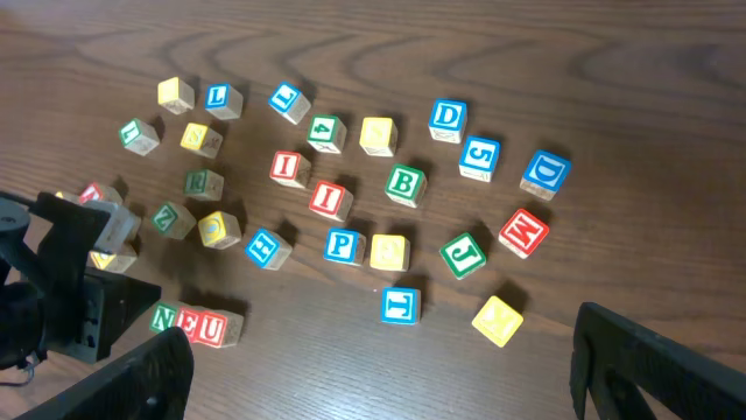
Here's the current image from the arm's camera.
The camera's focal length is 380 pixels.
How long is a straight line from the fingertips to the yellow cube at 498,320?

242 mm.

Along the approach direction, how far must the gripper still advance to reach the block at 544,175?

233 mm.

Looking down from my wrist, is the block at 544,175 off to my left?

Nope.

